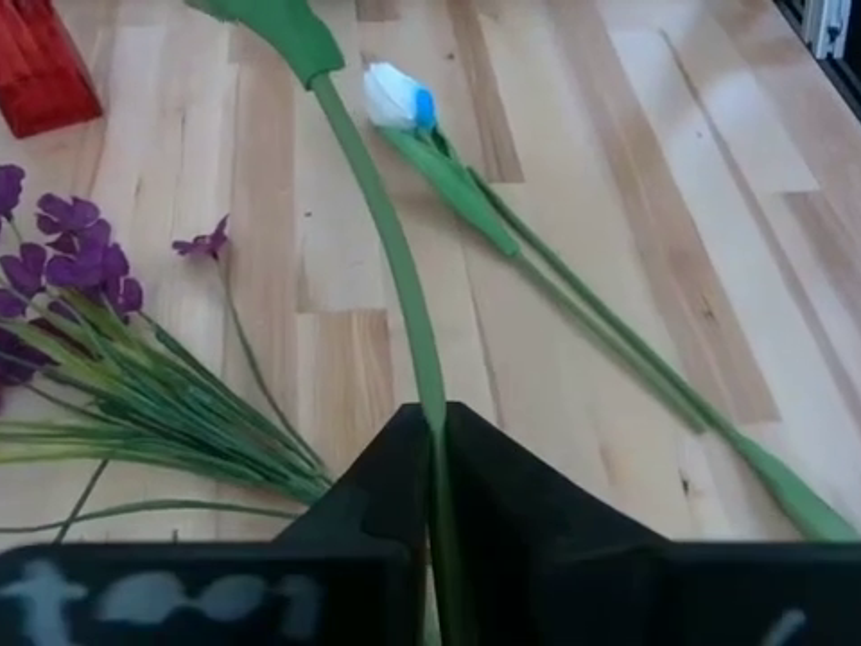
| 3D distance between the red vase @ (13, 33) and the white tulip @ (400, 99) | 21.0 cm |
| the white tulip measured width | 3.7 cm |
